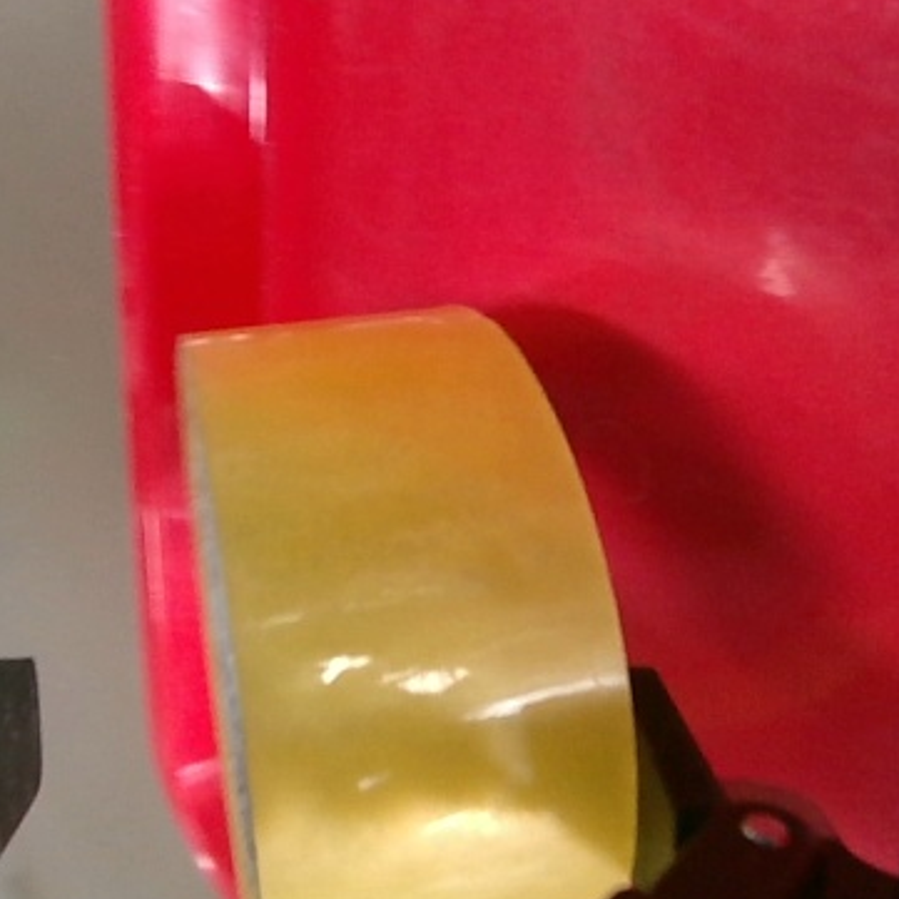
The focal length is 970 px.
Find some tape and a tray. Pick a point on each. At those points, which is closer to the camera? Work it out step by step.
Tape: at (419, 658), depth ≈ 11.9 cm
Tray: at (745, 65), depth ≈ 14.3 cm
Compare the depths: 11.9 < 14.3
Answer: tape
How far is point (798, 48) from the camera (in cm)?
13.6
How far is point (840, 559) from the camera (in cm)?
15.1
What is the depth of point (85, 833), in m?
0.509
